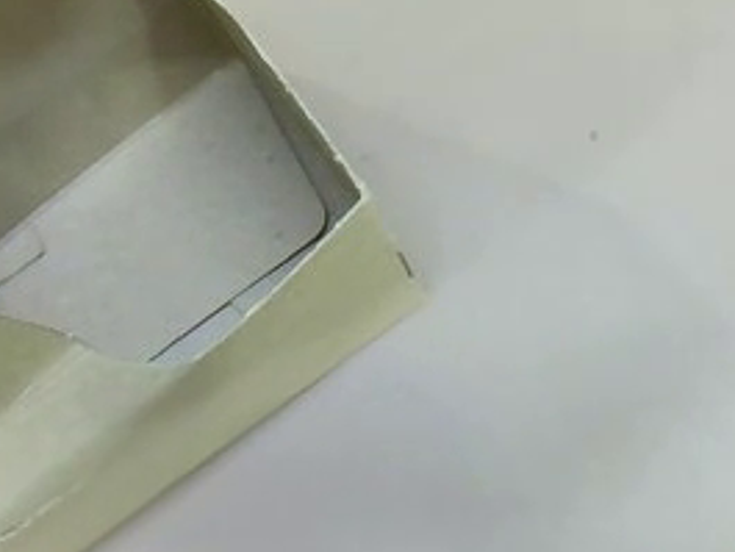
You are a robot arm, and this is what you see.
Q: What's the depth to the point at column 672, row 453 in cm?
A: approximately 22.7 centimetres
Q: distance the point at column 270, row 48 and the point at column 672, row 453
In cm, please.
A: approximately 14.7 centimetres
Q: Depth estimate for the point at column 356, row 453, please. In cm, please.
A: approximately 24.1 centimetres
